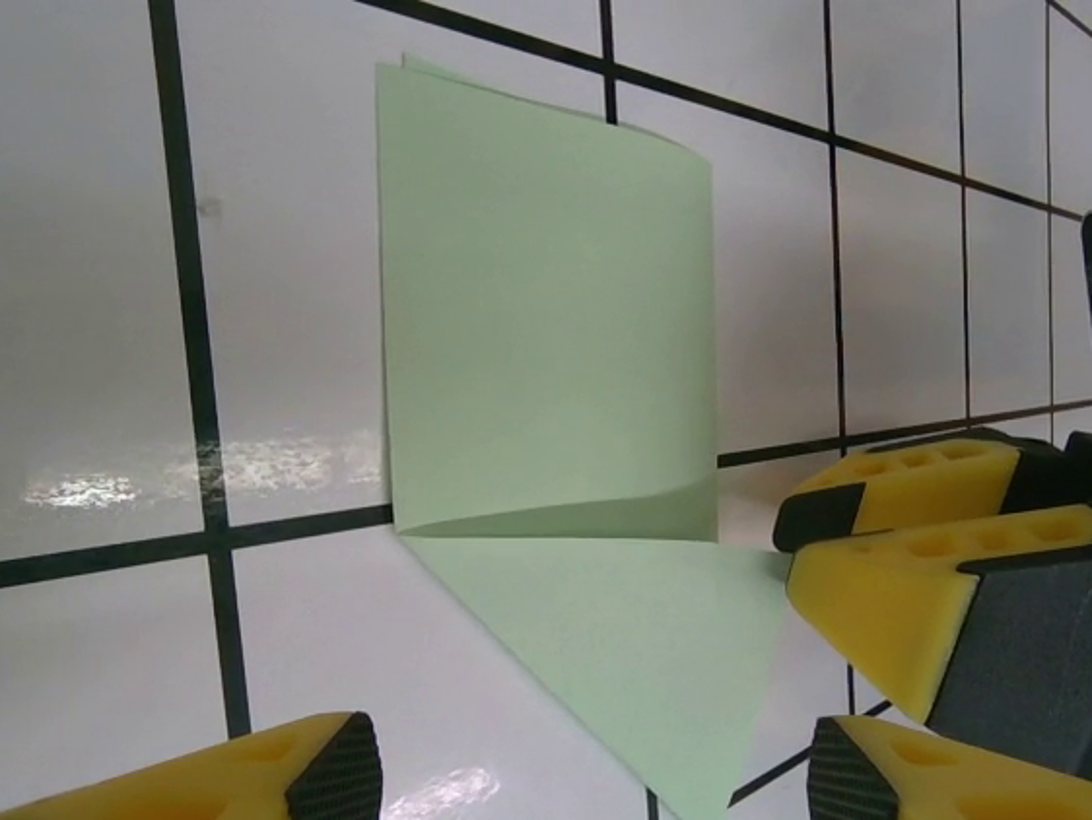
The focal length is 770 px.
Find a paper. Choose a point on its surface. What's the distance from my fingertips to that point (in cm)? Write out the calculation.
Where the fingertips would meet: pixel (594, 750), depth: about 9.4 cm
Paper: pixel (550, 321), depth: about 17.7 cm
Ahead = object depth - fingertip depth = 17.7 - 9.4 = 8.3 cm
Right of the fingertips: about -0.9 cm
Down from the fingertips: about -6.9 cm
Straight-line distance = sqrt(ahead^2 + right^2 + down^2) = sqrt(8.3^2 + (-0.9)^2 + (-6.9)^2) = 10.8 cm
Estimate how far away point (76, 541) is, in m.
0.118
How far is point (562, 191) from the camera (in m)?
0.178
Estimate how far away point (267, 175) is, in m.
0.135
